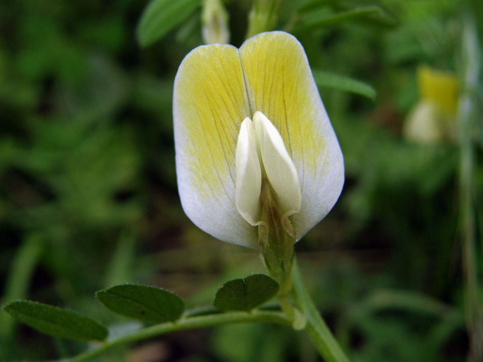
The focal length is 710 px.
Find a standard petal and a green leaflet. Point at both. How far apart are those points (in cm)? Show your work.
Standard petal: at (295, 120), depth: about 7.0 cm
Green leaflet: at (56, 320), depth: about 7.8 cm
Gap in the image plane: about 3.3 cm
Depth gap = 7.8 - 7.0 = 0.8 cm
Straight-line distance = sqrt(gap in the image plane^2 + depth gap^2) = sqrt(3.3^2 + 0.8^2) = 3.4 cm
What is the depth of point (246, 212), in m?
0.07
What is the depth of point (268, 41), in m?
0.07
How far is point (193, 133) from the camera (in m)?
0.07
